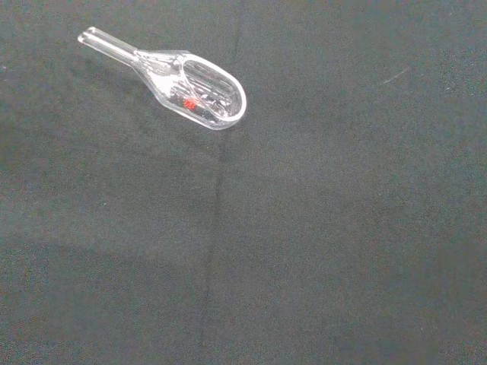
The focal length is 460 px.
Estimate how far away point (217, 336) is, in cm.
24.2
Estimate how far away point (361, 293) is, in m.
0.278
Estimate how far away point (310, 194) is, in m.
0.298
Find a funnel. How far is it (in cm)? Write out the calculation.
Position in the image: (190, 85)
Edge pixels: (83, 32), (243, 112)
Apparent span = √((243 − 83)² + (112 − 32)²) = 179 px
Real span ≈ 11.1 cm
Distance from the camera = focal length × real span ÷ apparent span = 460 × 11.1 ÷ 179 = 28.5 cm
